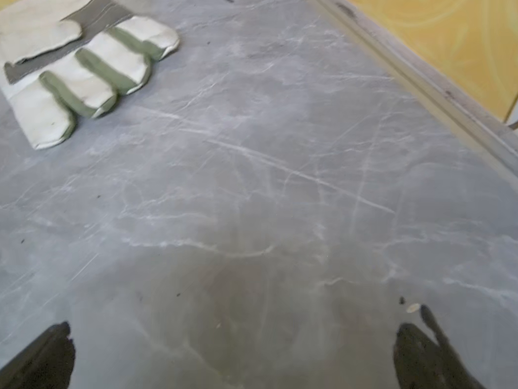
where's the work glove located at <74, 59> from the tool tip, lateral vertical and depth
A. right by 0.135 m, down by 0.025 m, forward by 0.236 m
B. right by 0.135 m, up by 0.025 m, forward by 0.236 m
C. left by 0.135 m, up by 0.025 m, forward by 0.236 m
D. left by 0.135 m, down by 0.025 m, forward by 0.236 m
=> C
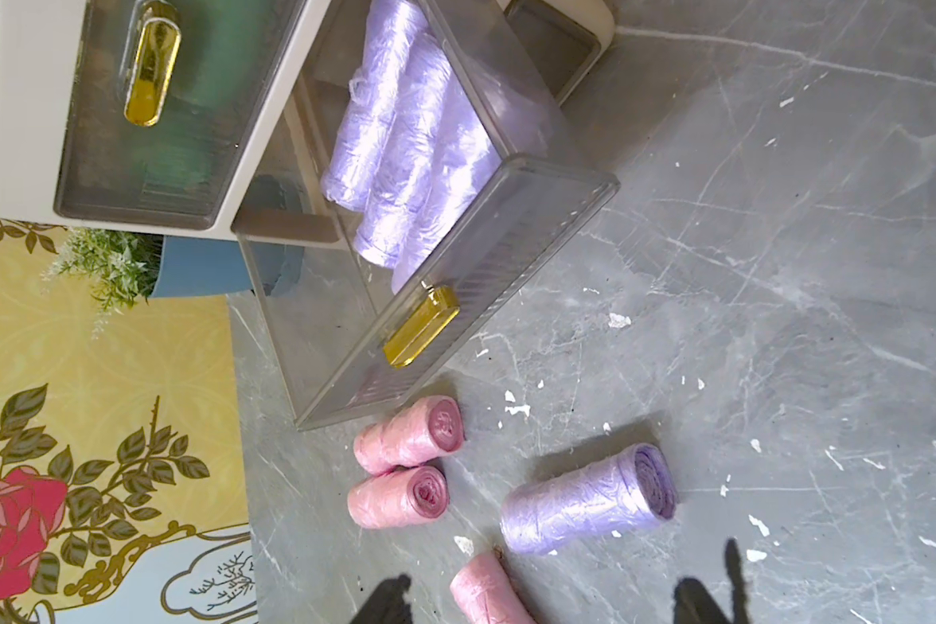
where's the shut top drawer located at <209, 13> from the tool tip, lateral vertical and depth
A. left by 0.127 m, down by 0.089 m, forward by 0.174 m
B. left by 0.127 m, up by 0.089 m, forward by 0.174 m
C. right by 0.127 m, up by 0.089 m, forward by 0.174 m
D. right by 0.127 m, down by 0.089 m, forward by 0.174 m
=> B
